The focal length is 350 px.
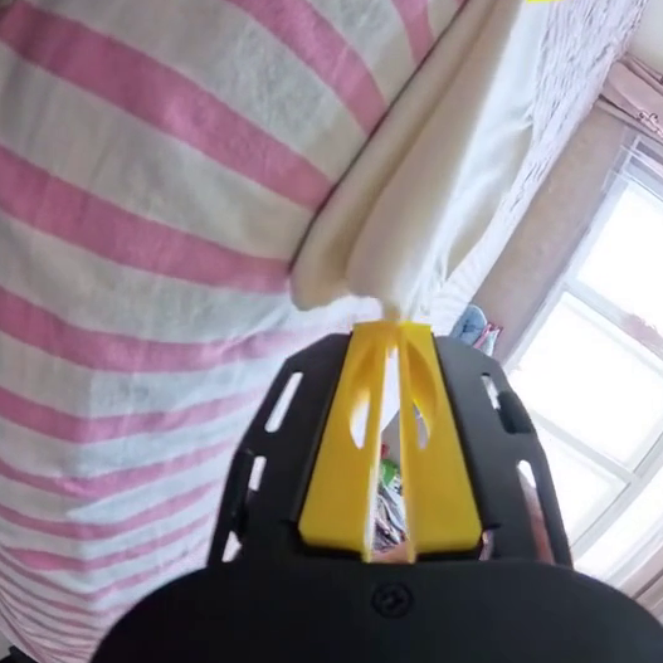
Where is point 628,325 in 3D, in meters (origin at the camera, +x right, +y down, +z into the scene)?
(2.118, -0.039, 1.954)

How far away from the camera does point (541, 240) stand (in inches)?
78.64

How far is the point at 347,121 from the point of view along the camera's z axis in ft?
0.419

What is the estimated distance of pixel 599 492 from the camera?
7.154ft

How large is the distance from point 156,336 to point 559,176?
2.554 metres

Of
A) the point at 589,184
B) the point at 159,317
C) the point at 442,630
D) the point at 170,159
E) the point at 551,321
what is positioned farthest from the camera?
the point at 551,321

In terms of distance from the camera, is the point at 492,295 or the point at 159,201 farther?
the point at 492,295

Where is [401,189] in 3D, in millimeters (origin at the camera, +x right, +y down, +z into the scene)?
(28, -60, 140)

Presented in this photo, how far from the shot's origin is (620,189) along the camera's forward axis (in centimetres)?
176.7

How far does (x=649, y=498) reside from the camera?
78.39 inches

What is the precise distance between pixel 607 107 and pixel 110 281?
2815 mm

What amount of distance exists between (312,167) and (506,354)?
2374mm

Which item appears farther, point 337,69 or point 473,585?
point 337,69

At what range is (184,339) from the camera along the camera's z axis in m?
0.139

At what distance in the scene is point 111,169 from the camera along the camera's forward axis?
0.291 ft

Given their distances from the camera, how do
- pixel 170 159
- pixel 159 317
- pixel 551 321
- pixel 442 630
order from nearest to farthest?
pixel 442 630 → pixel 170 159 → pixel 159 317 → pixel 551 321

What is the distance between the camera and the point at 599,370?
2104mm

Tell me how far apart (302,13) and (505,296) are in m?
2.369

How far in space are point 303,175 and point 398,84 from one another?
61mm

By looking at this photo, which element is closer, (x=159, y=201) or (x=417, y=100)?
(x=159, y=201)

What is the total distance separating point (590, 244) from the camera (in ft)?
6.235

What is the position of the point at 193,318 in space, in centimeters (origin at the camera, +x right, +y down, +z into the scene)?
(-5.5, -0.5, 13.6)

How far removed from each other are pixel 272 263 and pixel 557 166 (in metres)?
2.500
